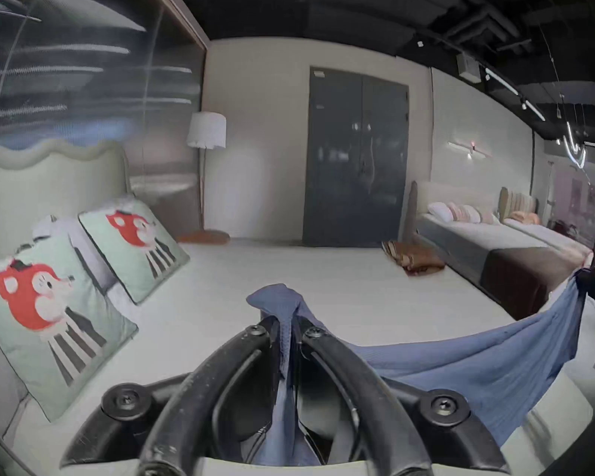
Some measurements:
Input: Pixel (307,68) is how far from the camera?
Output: Its depth is about 7.1 feet.
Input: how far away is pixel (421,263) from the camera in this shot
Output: It's 3.1 feet away.
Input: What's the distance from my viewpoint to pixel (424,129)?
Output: The depth is 8.2 feet.
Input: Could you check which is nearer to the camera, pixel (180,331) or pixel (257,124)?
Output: Pretty sure it's pixel (180,331).
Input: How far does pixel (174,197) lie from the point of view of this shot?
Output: Looks like 6.2 feet.
